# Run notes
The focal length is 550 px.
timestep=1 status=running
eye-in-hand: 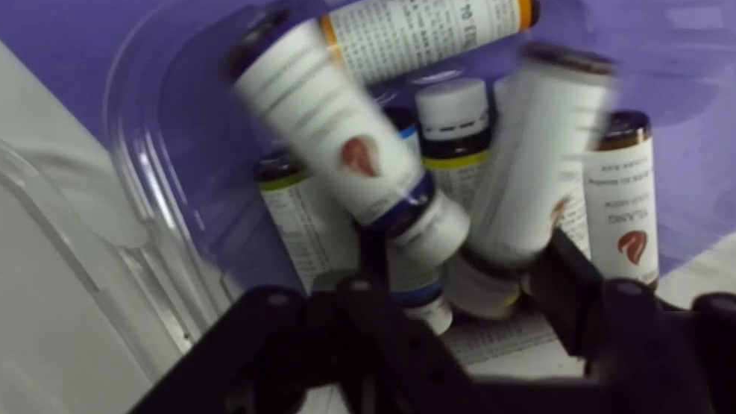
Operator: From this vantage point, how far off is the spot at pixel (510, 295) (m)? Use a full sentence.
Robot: The spot at pixel (510, 295) sits 0.162 m from the camera.
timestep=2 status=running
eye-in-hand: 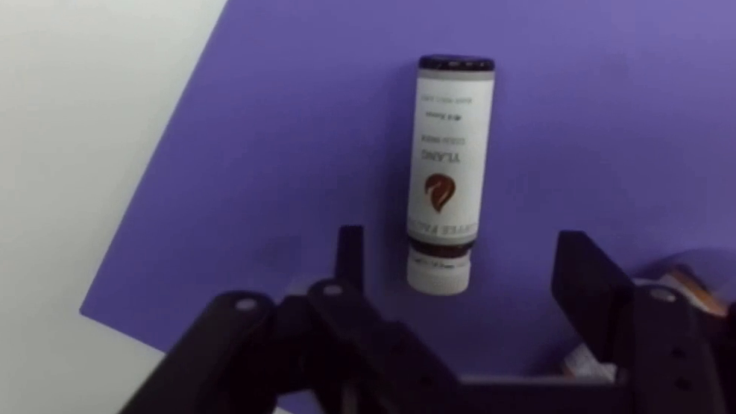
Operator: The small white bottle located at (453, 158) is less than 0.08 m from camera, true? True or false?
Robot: false
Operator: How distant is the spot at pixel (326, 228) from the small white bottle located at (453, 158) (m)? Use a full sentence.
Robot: The small white bottle located at (453, 158) and the spot at pixel (326, 228) sit about 0.055 m from each other.
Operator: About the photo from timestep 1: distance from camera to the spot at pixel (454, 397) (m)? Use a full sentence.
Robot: The distance between the lens and the spot at pixel (454, 397) is 0.082 m.
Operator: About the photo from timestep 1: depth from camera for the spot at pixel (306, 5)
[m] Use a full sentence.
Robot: Measured from the camera, the spot at pixel (306, 5) is 0.167 m away.
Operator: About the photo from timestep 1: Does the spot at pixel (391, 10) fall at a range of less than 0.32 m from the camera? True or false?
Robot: true
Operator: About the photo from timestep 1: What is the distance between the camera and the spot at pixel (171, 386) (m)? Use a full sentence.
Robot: The estimated depth of the spot at pixel (171, 386) from the camera is 0.091 m.
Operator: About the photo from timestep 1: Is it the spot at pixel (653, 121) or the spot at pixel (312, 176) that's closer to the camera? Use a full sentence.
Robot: Looking at the spot at pixel (653, 121) and the spot at pixel (312, 176), what sits nearer the lens is the spot at pixel (312, 176).
